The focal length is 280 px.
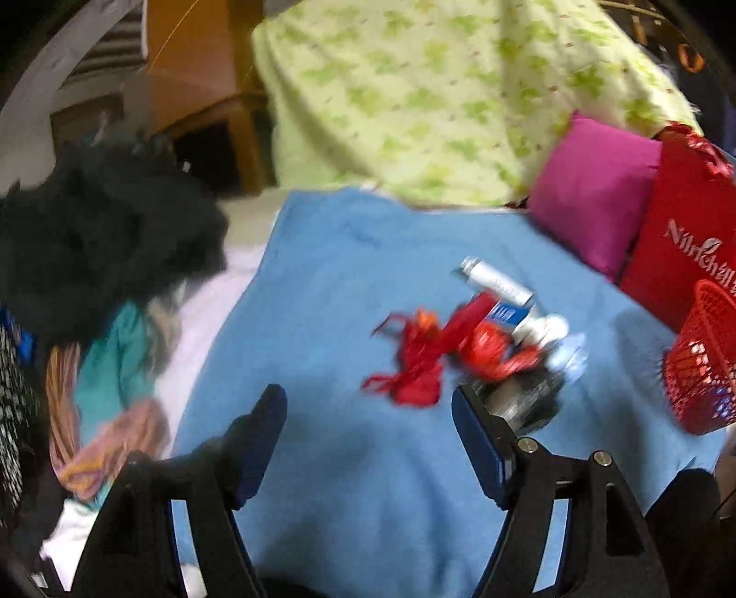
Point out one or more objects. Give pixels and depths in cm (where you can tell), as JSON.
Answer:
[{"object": "green patterned cloth", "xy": [437, 92], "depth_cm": 73.5}, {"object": "red paper bag", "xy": [680, 248]}, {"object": "magenta cushion", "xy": [593, 193], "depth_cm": 40.0}, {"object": "dark crumpled wrapper", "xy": [528, 400], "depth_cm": 24.3}, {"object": "white tube", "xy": [497, 280], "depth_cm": 41.4}]

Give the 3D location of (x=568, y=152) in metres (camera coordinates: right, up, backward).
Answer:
(0.500, 0.403, -0.475)

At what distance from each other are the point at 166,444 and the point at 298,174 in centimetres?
99.7

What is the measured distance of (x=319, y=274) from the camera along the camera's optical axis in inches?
20.84

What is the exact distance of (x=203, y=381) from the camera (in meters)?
0.354

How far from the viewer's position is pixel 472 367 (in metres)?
0.292

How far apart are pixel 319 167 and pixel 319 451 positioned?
3.204ft

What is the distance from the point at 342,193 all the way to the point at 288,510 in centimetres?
66.6

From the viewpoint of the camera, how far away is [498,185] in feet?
2.601

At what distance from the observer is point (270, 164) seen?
92.9 centimetres

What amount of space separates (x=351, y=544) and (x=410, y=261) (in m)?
0.471

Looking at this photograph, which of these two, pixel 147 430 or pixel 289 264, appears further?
pixel 289 264

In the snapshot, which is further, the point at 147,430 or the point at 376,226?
the point at 376,226

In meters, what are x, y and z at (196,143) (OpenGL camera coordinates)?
(-0.615, 0.619, -0.736)

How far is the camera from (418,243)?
58.2 centimetres

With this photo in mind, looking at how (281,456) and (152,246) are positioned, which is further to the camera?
(152,246)

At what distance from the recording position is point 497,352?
0.288 meters

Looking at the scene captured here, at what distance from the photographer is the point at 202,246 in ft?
1.768
